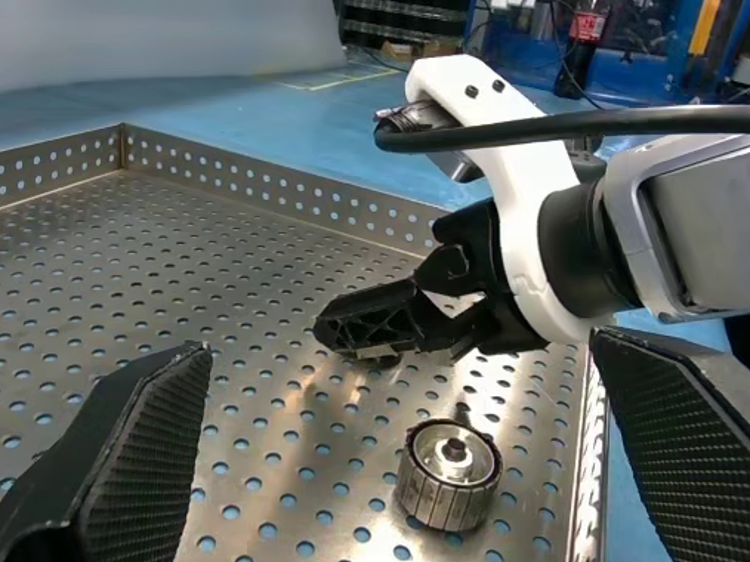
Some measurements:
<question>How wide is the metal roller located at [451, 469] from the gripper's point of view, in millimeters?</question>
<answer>Approx. 34 mm</answer>
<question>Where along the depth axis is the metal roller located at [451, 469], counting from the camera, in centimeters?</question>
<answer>Approx. 20.6 cm</answer>
